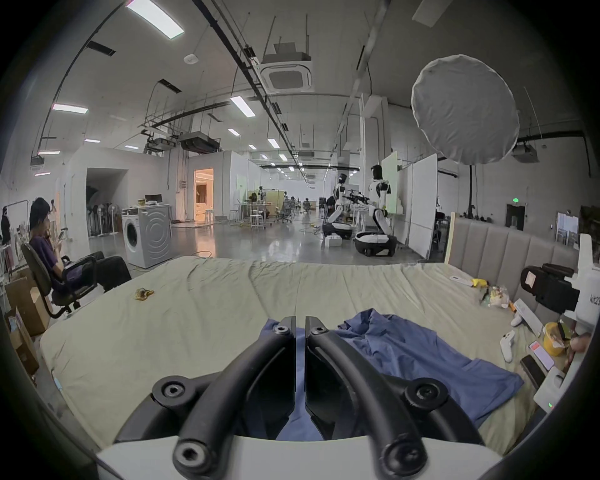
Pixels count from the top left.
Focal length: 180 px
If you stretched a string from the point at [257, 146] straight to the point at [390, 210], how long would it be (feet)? 21.3
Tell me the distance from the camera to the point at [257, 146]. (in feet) 23.7
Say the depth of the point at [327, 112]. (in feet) 18.8
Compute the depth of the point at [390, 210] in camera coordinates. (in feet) 11.5
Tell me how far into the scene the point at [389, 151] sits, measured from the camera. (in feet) 17.2
